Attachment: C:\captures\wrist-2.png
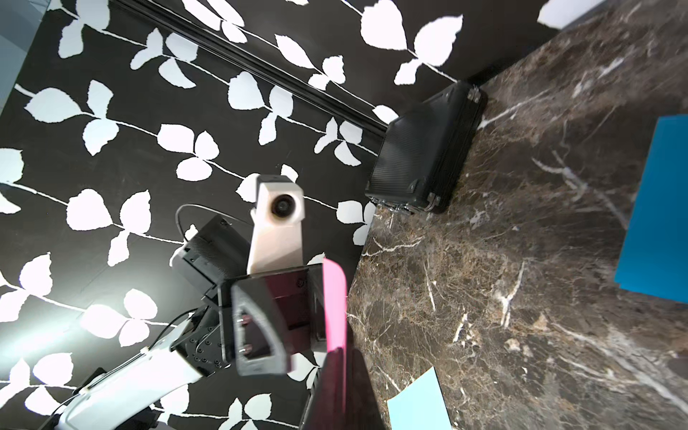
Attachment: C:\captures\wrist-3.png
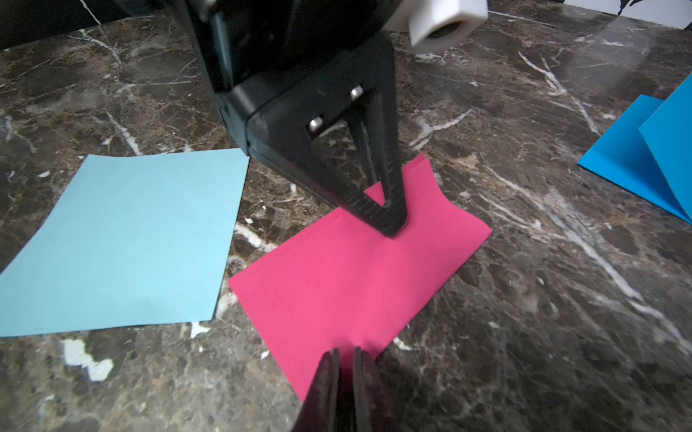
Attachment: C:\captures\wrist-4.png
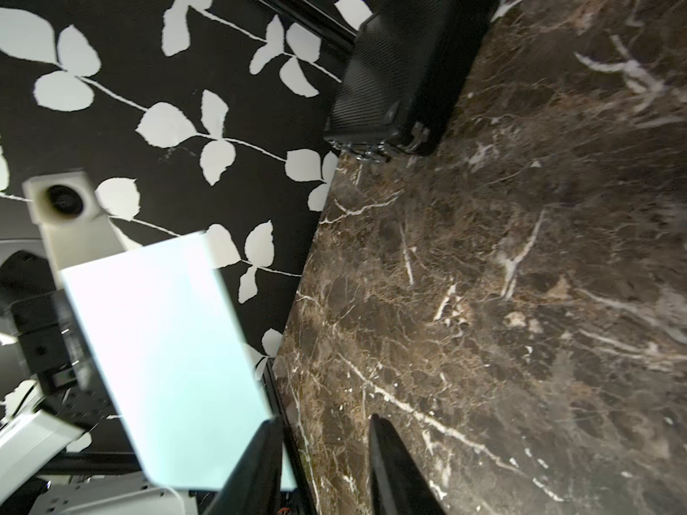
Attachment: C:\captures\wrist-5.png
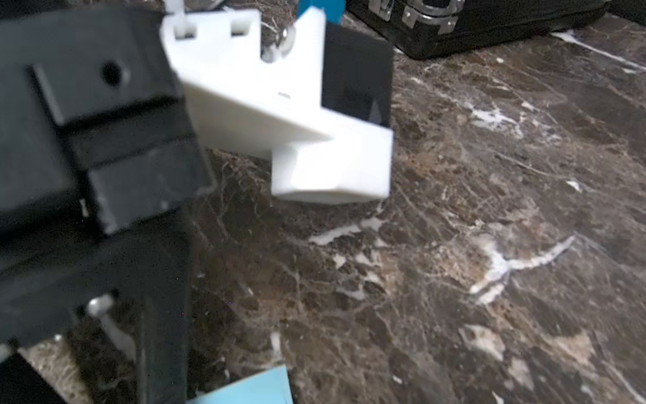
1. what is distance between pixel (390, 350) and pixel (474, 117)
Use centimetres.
Around 17.7 cm
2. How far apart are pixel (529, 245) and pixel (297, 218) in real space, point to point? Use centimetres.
Around 11.1 cm
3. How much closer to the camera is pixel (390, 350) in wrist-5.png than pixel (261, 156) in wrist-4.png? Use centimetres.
49.3 cm
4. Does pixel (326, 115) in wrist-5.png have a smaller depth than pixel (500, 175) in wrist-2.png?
Yes
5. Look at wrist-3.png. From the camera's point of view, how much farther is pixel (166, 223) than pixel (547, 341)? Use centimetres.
Around 4.2 cm
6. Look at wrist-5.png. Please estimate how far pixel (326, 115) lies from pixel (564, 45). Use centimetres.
Around 33.8 cm
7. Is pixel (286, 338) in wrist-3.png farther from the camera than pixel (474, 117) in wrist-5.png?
No
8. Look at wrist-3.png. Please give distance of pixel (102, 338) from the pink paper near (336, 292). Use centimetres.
Around 10.9 cm
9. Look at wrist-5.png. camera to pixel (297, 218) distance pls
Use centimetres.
Around 18.8 cm
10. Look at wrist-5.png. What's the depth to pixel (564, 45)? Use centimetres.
Around 37.0 cm
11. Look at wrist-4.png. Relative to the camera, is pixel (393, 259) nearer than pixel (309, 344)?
Yes
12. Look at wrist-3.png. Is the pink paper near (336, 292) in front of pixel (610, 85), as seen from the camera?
Yes
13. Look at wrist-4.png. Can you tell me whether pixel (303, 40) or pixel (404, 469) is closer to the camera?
Pixel (404, 469)
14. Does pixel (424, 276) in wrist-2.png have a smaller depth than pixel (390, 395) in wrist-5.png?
No
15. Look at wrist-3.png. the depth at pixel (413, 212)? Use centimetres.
Around 13.2 cm
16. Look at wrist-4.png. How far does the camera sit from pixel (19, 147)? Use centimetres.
Around 47.0 cm
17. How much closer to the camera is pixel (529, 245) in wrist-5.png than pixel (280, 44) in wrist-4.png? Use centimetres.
41.1 cm
